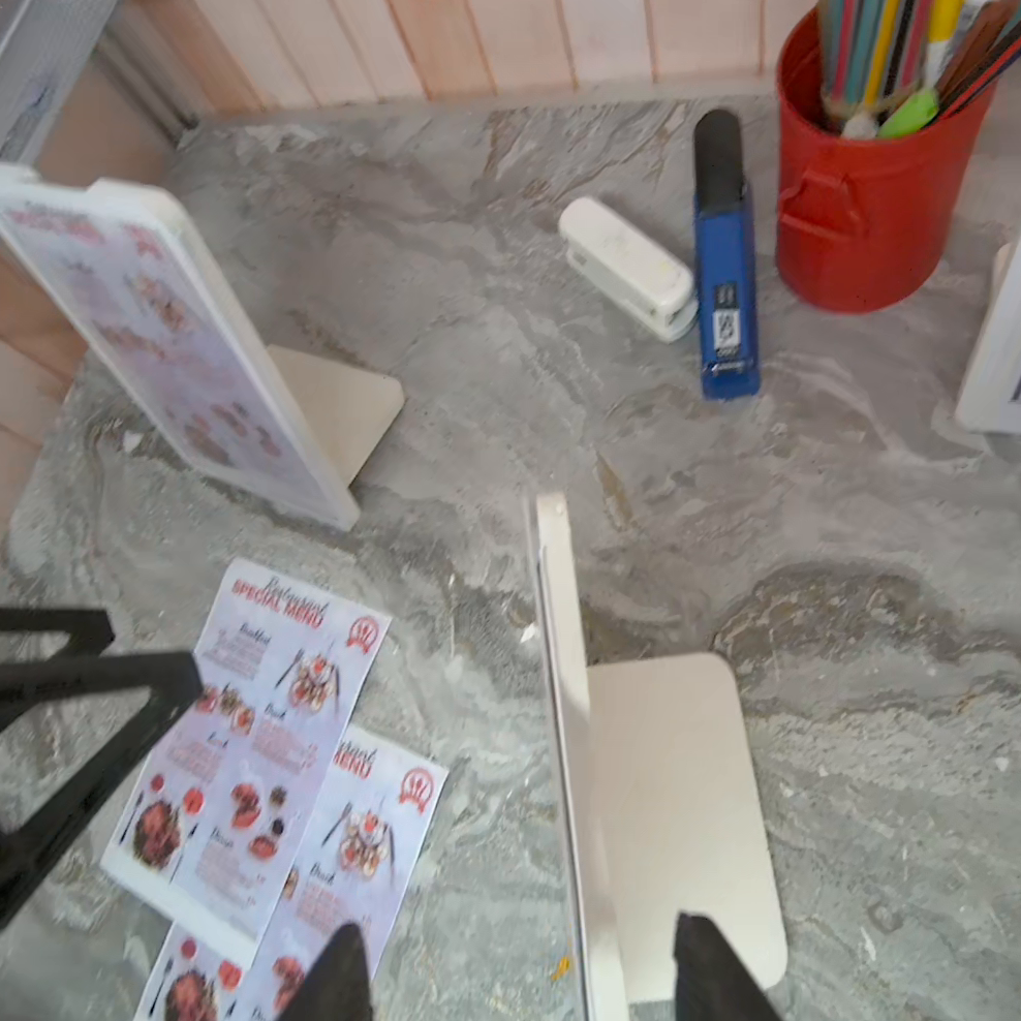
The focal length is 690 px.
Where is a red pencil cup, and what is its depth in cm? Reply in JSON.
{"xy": [862, 193], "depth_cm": 33.0}
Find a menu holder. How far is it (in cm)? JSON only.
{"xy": [270, 416], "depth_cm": 39.0}
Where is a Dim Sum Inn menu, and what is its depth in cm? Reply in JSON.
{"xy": [221, 804], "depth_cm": 44.6}
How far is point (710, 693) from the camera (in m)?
0.37
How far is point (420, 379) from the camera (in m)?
0.50
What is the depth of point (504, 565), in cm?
43.5
